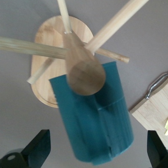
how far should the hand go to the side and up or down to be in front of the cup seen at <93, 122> 0.3 centimeters left, 2.5 centimeters up
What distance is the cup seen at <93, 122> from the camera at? Approx. 14.2 centimeters
